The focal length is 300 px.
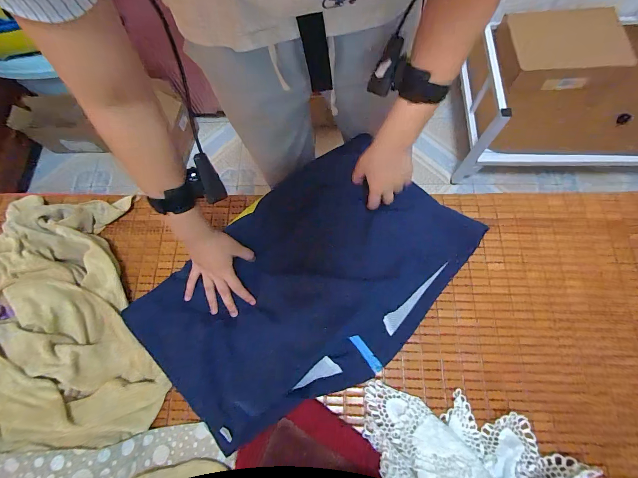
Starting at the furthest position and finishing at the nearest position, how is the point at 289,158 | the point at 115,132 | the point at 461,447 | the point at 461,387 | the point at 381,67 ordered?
the point at 289,158
the point at 461,387
the point at 461,447
the point at 381,67
the point at 115,132

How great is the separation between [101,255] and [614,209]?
0.947m

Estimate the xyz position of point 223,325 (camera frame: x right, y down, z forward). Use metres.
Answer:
(-0.164, 0.148, 0.512)

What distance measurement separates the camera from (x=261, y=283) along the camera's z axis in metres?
0.530

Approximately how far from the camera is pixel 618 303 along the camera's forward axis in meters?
0.510

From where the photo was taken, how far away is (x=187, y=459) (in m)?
0.465

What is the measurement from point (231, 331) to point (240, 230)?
173mm

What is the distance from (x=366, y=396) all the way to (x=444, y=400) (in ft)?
0.413

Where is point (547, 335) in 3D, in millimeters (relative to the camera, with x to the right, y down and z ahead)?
(387, 164, 509)

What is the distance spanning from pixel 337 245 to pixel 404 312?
168 mm

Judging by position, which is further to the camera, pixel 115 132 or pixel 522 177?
pixel 522 177

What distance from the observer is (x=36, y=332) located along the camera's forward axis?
0.465 meters

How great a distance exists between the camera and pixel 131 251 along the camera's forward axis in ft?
1.935

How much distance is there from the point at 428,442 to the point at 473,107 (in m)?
0.997

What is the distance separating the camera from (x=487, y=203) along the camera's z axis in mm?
581

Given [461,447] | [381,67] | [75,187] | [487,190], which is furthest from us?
[75,187]

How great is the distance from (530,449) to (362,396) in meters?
0.260

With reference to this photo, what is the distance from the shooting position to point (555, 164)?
1203 mm

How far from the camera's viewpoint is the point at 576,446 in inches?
18.02

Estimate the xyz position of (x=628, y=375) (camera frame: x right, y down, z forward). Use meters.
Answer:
(0.499, 0.221, 0.483)

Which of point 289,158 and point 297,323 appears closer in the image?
point 297,323

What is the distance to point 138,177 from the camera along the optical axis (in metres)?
0.369

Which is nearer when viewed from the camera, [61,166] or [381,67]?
[381,67]
